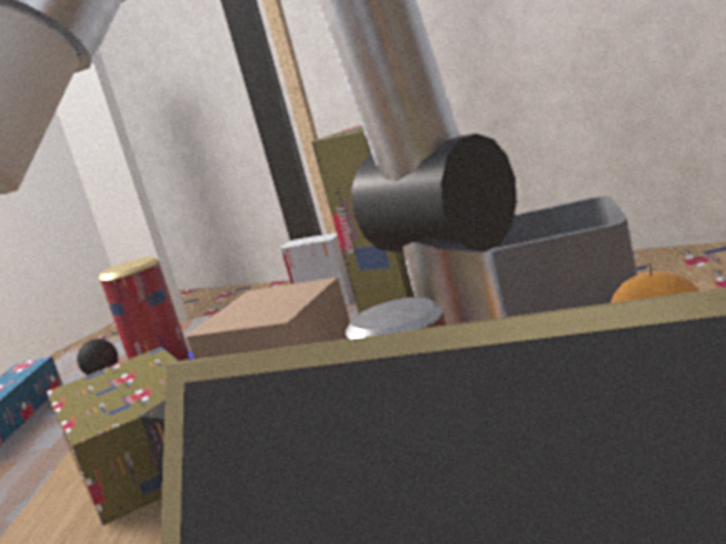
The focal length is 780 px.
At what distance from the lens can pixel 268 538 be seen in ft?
0.936

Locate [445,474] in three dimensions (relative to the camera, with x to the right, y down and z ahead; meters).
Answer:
(0.028, 0.069, 0.265)

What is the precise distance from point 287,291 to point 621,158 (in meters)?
2.278

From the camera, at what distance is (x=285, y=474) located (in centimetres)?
28.9

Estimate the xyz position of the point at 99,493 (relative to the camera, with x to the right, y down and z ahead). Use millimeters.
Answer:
(-185, 155, 558)

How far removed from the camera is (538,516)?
0.250 metres

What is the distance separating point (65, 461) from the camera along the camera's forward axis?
0.696 m

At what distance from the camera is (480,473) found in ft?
0.855

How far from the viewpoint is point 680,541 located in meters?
0.232

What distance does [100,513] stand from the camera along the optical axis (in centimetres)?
56.0

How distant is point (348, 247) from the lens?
77.9 centimetres

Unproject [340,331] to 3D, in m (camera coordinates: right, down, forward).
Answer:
(-0.021, 0.056, 0.729)

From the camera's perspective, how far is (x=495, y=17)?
9.205ft

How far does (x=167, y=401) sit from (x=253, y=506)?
0.058 m
